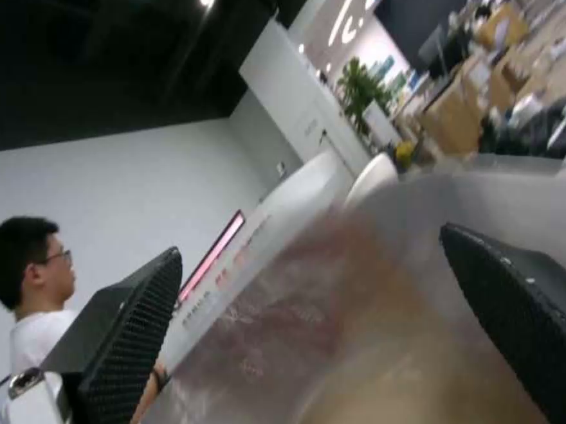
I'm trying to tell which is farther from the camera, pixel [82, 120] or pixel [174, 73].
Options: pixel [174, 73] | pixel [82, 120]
pixel [174, 73]
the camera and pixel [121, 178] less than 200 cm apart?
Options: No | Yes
No
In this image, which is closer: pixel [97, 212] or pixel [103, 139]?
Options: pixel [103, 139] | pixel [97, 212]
pixel [97, 212]
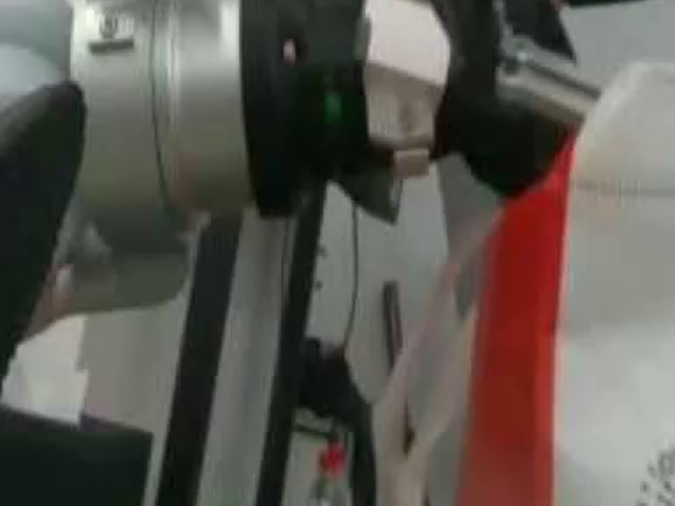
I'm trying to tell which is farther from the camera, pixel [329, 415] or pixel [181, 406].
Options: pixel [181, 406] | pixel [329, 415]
pixel [329, 415]
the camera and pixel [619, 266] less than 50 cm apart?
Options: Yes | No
Yes
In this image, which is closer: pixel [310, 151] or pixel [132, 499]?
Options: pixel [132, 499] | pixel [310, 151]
pixel [310, 151]
